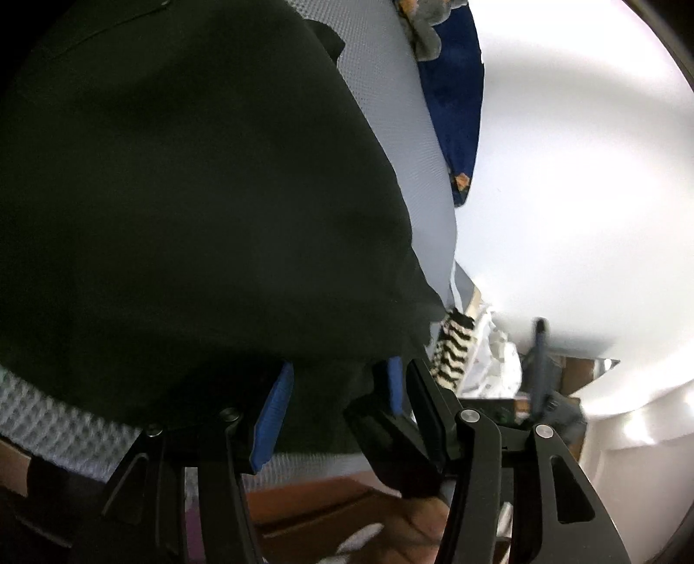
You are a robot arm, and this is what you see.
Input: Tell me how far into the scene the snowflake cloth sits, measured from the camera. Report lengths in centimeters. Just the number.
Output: No snowflake cloth in view
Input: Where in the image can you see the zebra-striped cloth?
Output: <451, 347>
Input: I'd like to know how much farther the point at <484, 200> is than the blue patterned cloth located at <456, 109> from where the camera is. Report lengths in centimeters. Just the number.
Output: 24.8
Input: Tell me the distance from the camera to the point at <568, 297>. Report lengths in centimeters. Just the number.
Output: 73.4
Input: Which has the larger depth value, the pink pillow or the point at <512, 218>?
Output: Pink pillow not visible
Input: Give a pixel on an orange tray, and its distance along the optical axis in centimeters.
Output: Not visible
